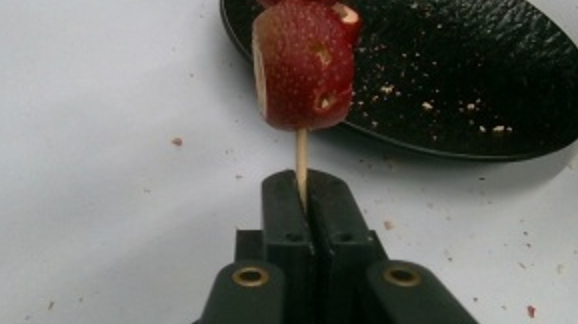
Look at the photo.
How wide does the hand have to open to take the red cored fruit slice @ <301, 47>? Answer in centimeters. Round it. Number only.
2
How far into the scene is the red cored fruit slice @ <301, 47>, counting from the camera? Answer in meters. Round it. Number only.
0.09
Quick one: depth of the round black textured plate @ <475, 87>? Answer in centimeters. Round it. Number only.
23
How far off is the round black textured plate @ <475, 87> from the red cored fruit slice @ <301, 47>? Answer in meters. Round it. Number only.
0.19
